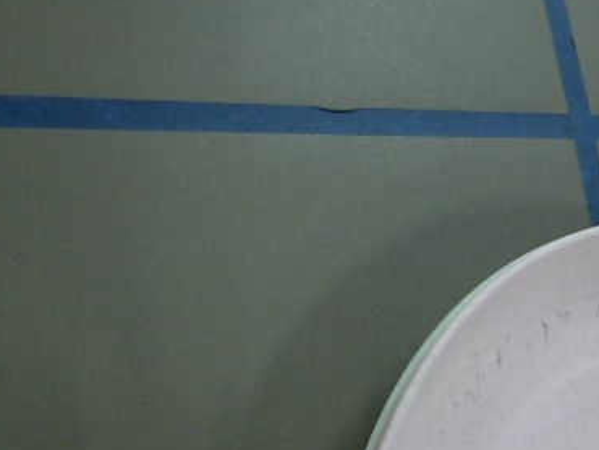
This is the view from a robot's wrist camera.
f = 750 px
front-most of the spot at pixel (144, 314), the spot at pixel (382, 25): spot at pixel (144, 314)
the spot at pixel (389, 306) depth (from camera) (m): 0.231
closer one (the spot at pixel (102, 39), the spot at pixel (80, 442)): spot at pixel (80, 442)
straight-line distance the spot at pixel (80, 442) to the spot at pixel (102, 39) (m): 0.117
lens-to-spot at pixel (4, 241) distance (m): 0.211
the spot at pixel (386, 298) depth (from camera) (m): 0.231
